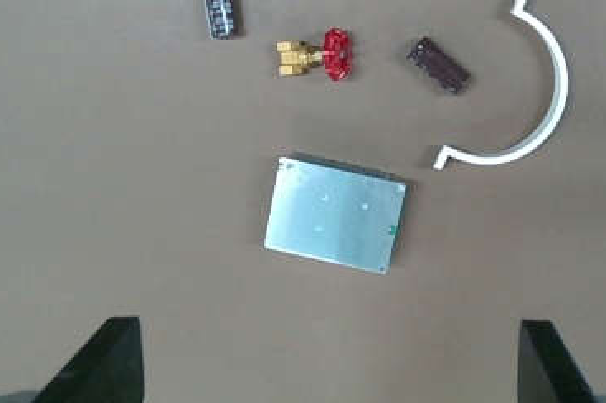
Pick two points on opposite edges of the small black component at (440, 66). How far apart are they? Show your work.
True span ≈ 6.3 cm
Edge pixels: (414, 45), (463, 85)
Span in pixels = √((463 − 414)² + (85 − 45)²) = 63 px
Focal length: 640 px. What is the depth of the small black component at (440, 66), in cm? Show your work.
Distance = focal length × true span ÷ span in pixels = 640 × 6.3 ÷ 63 = 64.0 cm
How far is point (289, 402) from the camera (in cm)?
72.6
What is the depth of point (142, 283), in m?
0.716
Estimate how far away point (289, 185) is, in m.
0.655
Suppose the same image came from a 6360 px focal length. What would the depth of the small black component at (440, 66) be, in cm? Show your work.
Distance = focal length × true span ÷ span in pixels = 6360 × 6.3 ÷ 63 = 636.0 cm
